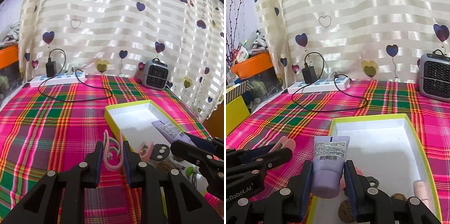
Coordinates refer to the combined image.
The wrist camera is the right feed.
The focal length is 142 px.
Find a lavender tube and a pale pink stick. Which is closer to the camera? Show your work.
Lavender tube: pixel (329, 159), depth ≈ 11.6 cm
Pale pink stick: pixel (421, 188), depth ≈ 14.3 cm
Compare the depths: 11.6 < 14.3
Closer to the camera: lavender tube
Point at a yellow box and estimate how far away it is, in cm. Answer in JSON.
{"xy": [227, 117], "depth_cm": 41.7}
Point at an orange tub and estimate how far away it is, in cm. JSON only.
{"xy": [252, 64], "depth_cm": 48.2}
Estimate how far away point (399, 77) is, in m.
0.443
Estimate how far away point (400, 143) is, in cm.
23.2
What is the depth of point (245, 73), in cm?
51.5
